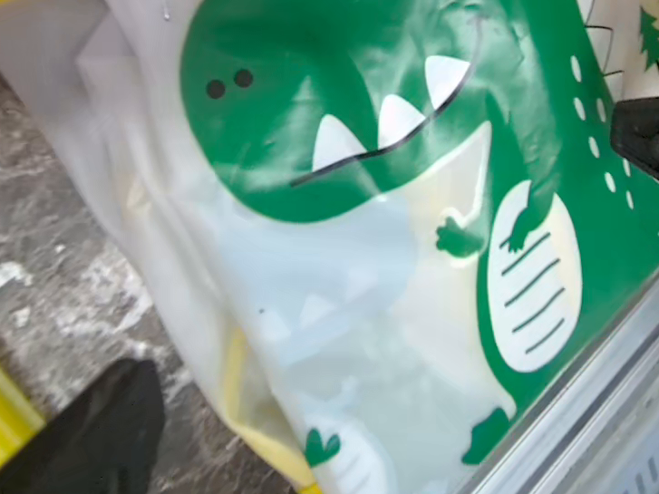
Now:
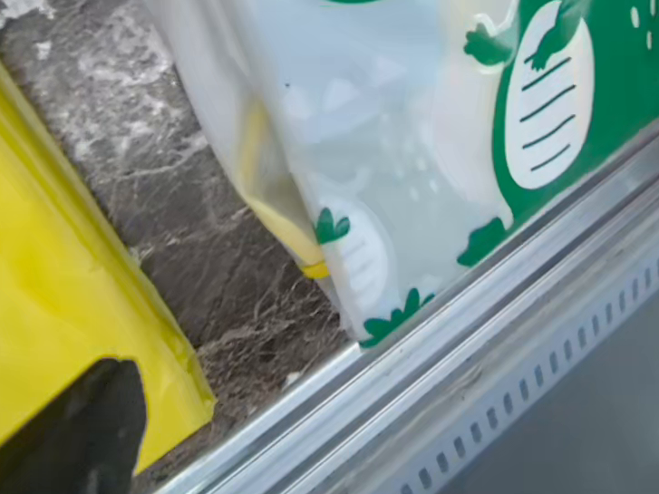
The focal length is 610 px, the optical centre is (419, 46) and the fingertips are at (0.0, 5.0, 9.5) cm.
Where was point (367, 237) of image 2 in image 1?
[360, 451]
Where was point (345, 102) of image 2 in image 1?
[322, 317]
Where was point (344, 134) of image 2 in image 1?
[324, 349]
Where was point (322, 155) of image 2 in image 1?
[304, 374]
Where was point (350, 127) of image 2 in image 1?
[330, 340]
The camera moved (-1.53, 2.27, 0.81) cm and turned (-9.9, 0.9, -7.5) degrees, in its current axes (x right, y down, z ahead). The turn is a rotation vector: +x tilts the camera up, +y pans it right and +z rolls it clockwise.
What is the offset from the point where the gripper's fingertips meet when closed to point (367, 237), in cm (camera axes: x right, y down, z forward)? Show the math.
In image 1: (360, 451)
Lens distortion: small, but non-square pixels can throw off triangulation
Estimated depth ~ 18.8 cm
Right of the camera ~ -1.6 cm
Down from the camera ~ 5.5 cm
From the fingertips = (right, down, depth) - fingertips = (-1.6, 5.5, 18.8) - (0.0, 5.0, 9.5) = (-1.6, 0.5, 9.3) cm
Between the fingers? no
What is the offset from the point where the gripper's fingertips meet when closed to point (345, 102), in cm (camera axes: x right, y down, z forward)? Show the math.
In image 1: (322, 317)
Lens distortion: small, but non-square pixels can throw off triangulation
Estimated depth ~ 16.4 cm
Right of the camera = (x - centre x) * depth / focal length = (345 - 419) * 16.4 / 610 = -2.0 cm
Down from the camera = (y - centre y) * depth / focal length = (102 - 46) * 16.4 / 610 = 1.5 cm
From the fingertips = (right, down, depth) - fingertips = (-2.0, 1.5, 16.4) - (0.0, 5.0, 9.5) = (-2.0, -3.5, 6.9) cm
Between the fingers? no
